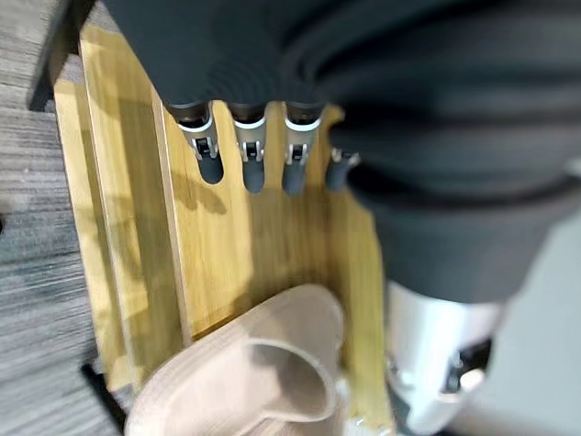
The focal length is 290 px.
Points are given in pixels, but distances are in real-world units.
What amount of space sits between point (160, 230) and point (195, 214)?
16.5 centimetres

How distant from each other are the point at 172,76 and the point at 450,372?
0.103 metres

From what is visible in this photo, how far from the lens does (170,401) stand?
209 mm

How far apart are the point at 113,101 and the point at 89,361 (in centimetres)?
52.0

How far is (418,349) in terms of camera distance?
61 millimetres

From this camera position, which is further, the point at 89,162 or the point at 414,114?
the point at 89,162

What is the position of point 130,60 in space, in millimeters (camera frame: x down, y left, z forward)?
(-191, 194, 364)

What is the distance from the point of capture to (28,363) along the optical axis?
0.503 metres

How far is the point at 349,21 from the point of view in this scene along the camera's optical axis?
5.0cm

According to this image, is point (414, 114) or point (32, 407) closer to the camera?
point (414, 114)

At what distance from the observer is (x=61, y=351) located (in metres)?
0.538

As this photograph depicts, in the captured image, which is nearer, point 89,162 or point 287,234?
point 287,234

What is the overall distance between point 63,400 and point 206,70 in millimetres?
733

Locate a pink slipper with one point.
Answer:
(244,378)

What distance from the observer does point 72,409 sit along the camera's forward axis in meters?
0.547

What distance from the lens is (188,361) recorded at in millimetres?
222

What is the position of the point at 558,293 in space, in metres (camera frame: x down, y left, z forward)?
(0.073, -0.258, 0.265)

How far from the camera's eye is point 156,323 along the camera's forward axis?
0.388m
